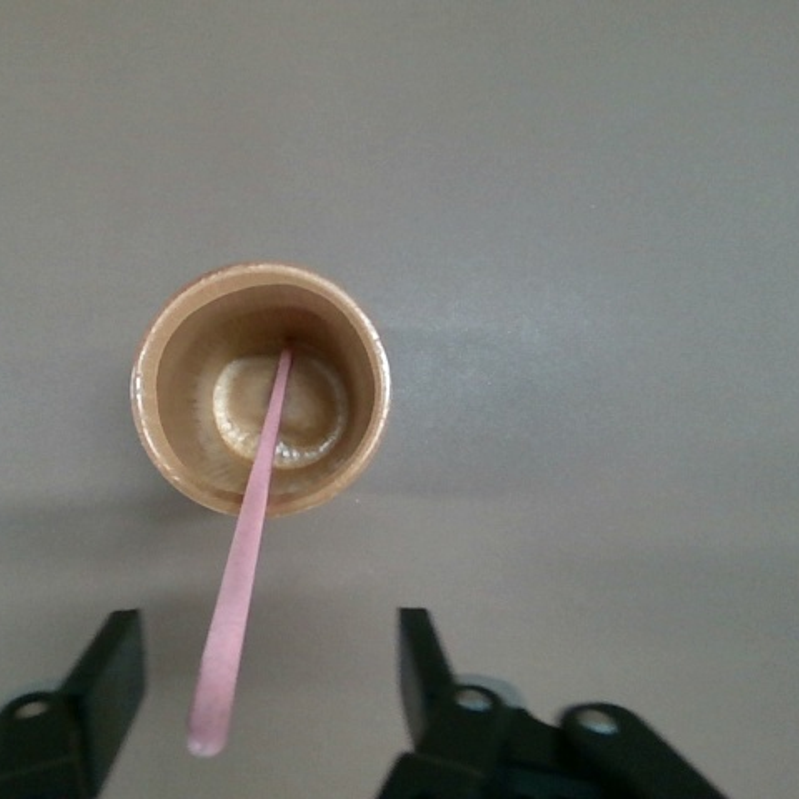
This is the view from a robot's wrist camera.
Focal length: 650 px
<question>How far would the fingers have to move in a straight line to touch the cup at (x=365, y=436)? Roughly is fine.</question>
<answer>7 cm</answer>
<question>Work out whether, in its camera frame, the gripper shifts up or down to point straight at the stick at (x=242, y=556).</question>
<answer>up</answer>
